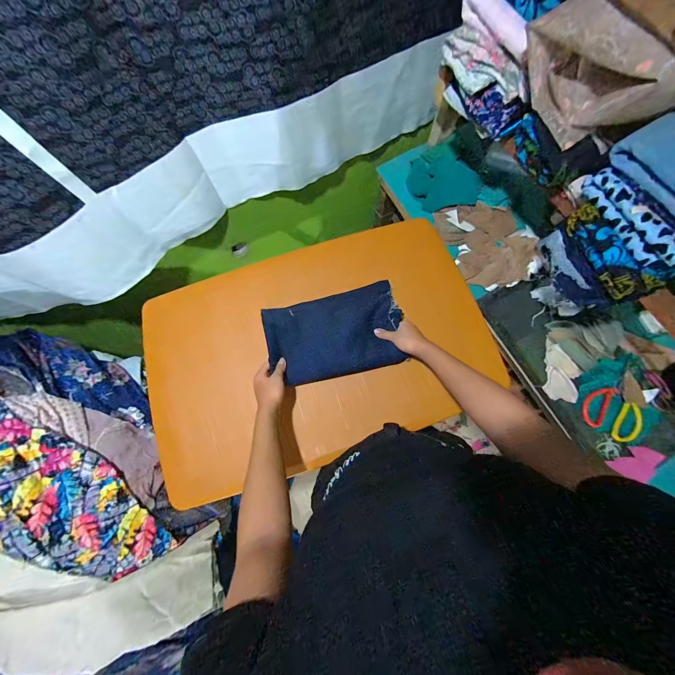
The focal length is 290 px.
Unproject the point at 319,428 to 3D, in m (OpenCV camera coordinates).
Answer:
(-0.037, 0.190, 0.596)

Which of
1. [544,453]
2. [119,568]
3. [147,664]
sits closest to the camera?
[544,453]

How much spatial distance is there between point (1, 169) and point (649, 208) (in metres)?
1.028

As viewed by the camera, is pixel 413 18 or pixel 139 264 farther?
pixel 139 264

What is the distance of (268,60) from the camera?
0.553 m

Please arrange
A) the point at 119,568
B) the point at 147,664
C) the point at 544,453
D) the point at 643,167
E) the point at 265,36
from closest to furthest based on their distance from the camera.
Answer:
the point at 544,453 < the point at 643,167 < the point at 265,36 < the point at 119,568 < the point at 147,664

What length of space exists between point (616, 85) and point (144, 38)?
719 mm

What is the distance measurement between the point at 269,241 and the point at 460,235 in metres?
0.730

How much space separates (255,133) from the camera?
68.4 cm

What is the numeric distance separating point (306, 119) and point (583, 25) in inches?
21.02

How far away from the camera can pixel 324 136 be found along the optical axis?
0.776m

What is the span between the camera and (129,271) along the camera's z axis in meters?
0.774

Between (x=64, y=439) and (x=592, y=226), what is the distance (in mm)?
1083

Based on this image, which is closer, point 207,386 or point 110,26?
point 110,26

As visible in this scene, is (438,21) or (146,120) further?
(438,21)

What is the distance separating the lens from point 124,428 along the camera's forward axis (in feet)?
2.196

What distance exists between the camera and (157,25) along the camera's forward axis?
0.458m

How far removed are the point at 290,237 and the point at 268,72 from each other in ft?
2.099

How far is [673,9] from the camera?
1.145 feet

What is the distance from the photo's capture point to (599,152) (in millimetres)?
483

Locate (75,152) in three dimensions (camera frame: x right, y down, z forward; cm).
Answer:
(-46.4, -32.8, 50.9)

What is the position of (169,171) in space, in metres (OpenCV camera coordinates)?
(-0.383, -0.379, 0.654)

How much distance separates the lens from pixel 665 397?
68.6 cm
